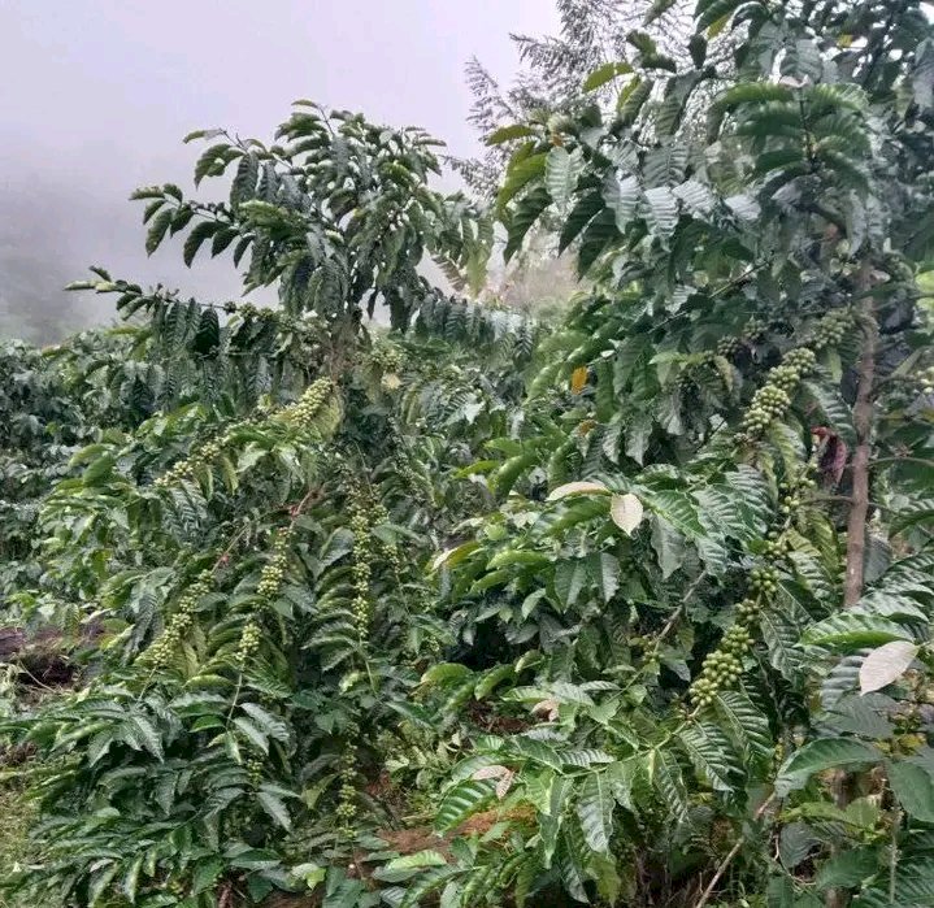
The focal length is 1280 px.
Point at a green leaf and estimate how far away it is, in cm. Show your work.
Location: (822, 760)
Opposite edges: (776, 778), (874, 747)
Apparent span = √((874 - 776)² + (778 - 747)²) = 103 px
Real span ≈ 13.3 cm
Depth = focal length · real span / apparent span = 1280 · 13.3 / 103 = 165.3 cm
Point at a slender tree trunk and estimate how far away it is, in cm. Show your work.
Location: (861, 461)
Opposite edges: (848, 607), (869, 303)
Apparent span = √((869 - 848)² + (607 - 303)²) = 305 px
Real span ≈ 49.7 cm
Depth = focal length · real span / apparent span = 1280 · 49.7 / 305 = 208.6 cm
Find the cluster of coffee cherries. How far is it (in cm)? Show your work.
Location: (746, 616)
Opposite edges: (704, 704), (806, 478)
Apparent span = √((806 - 704)² + (704 - 478)²) = 248 px
Real span ≈ 36.3 cm
Depth = focal length · real span / apparent span = 1280 · 36.3 / 248 = 187.4 cm
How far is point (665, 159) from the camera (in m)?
1.91
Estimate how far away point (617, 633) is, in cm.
211.2
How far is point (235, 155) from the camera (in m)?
2.58
